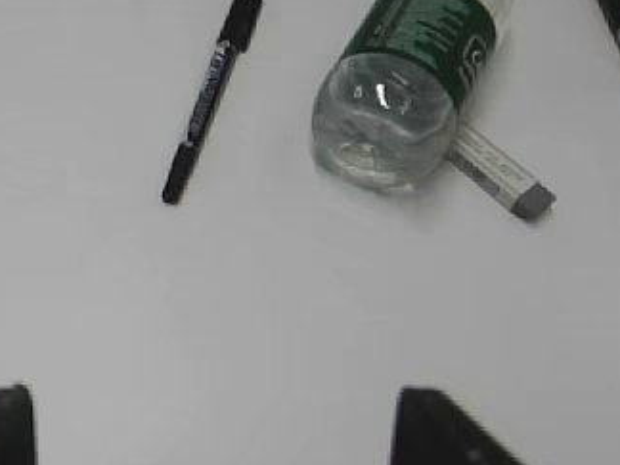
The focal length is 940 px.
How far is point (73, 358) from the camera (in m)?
0.37
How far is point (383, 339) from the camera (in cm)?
38.1
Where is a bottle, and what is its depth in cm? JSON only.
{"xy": [391, 98], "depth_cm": 38.8}
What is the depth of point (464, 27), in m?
0.41
